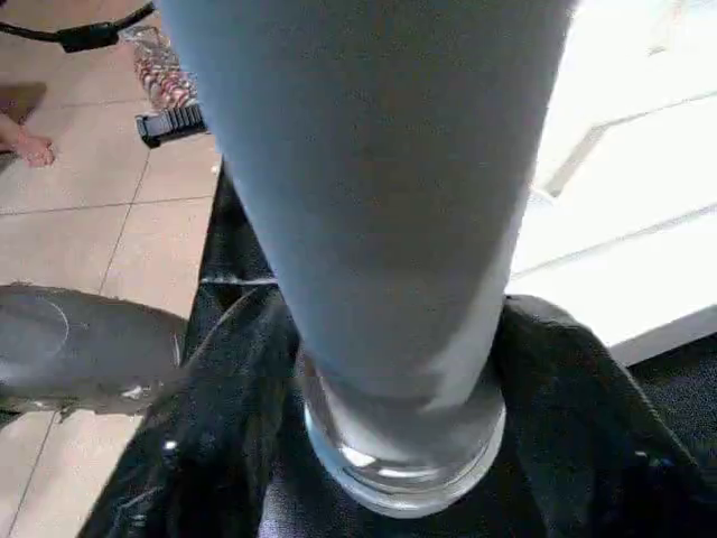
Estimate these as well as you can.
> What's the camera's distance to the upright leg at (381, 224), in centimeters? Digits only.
5.5
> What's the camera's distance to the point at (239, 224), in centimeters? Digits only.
21.1
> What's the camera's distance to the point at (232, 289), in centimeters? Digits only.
19.1
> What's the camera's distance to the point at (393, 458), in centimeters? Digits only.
10.3
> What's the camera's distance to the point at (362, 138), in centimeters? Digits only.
4.8
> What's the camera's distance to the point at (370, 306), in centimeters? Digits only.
6.7
